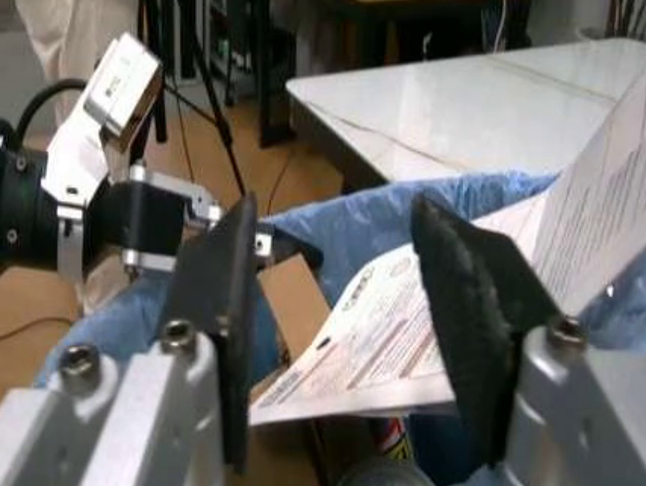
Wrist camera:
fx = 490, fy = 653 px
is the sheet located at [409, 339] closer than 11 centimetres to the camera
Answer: nope
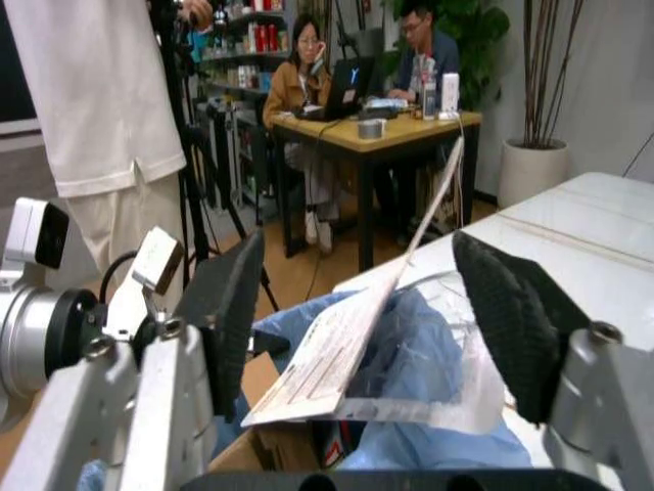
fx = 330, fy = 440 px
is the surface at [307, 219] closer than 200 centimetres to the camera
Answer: nope
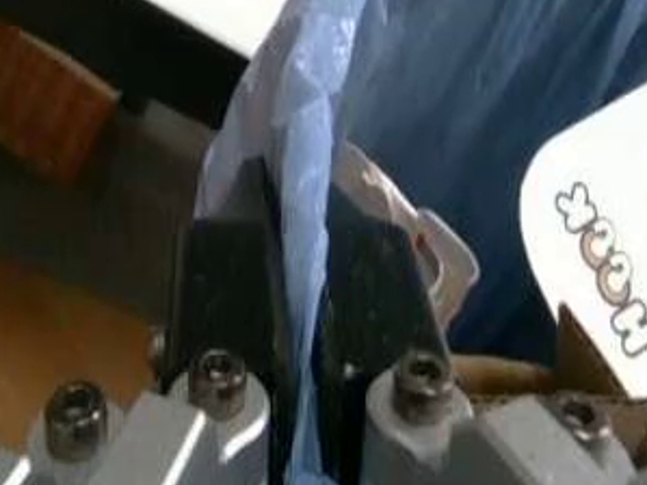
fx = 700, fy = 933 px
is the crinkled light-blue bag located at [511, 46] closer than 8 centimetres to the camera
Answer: nope
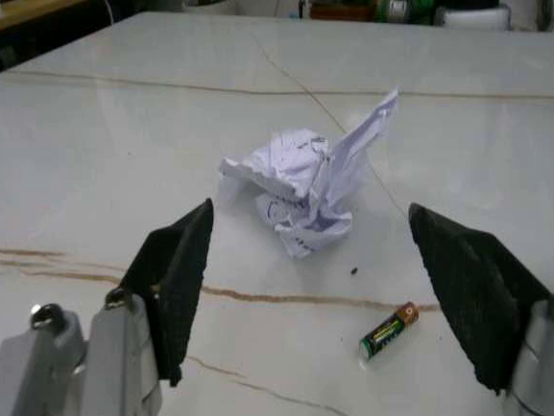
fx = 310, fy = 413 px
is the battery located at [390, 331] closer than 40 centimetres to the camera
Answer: yep
